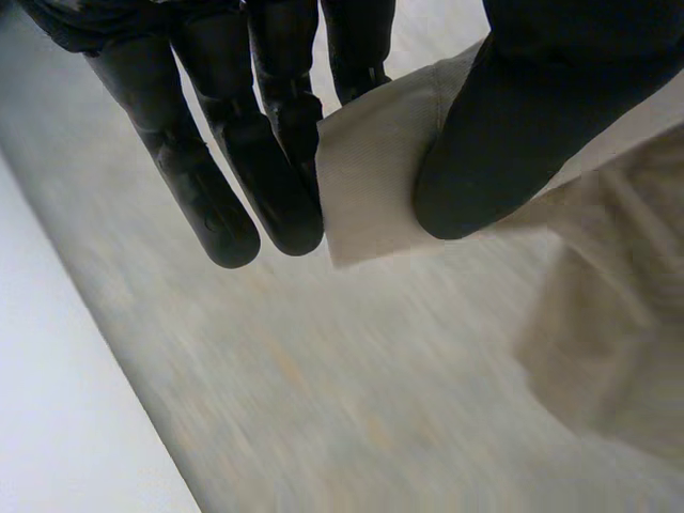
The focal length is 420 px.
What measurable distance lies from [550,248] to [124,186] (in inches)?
28.70

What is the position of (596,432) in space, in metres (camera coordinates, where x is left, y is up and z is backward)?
(-0.311, -0.211, -0.509)

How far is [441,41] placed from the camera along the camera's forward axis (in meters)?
0.66

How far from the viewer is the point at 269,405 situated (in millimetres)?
601

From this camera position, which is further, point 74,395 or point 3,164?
point 3,164

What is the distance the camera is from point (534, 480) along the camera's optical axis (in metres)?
0.51

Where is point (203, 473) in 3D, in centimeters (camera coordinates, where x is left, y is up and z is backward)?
(19.8, -30.4, -59.1)

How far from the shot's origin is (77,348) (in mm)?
657

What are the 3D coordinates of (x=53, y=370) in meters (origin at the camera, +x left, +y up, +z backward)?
(0.422, -0.161, -0.607)

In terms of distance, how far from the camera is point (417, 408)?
0.56 m

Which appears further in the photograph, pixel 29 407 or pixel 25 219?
pixel 25 219

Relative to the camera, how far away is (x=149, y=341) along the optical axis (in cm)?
66.9

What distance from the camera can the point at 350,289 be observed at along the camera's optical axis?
2.061ft

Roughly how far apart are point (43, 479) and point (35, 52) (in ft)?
2.99

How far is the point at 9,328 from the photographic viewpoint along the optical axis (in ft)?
1.99

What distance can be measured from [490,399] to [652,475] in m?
0.19

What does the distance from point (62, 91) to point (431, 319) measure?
0.89 metres

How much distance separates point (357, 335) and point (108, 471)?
382mm

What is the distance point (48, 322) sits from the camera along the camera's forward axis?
2.157 ft

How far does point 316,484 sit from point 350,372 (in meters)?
0.15

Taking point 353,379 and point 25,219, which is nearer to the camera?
point 353,379
